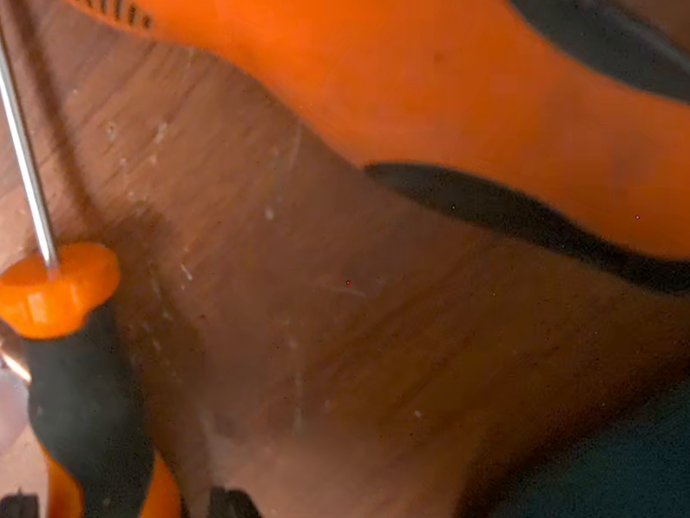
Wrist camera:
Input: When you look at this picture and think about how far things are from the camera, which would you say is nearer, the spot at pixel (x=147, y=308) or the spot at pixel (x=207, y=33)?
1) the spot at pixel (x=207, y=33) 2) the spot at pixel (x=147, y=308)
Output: 1
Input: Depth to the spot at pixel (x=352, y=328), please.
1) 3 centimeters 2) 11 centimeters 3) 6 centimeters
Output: 2
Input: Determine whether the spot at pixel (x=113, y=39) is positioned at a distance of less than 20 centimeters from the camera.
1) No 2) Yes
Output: 2
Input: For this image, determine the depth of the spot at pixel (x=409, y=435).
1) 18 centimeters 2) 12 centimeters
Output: 2
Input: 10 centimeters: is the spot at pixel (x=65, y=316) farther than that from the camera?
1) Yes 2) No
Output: 2
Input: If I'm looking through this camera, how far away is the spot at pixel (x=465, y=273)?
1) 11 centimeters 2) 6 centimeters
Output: 1
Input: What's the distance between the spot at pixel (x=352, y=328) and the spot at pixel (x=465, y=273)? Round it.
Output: 2 centimeters
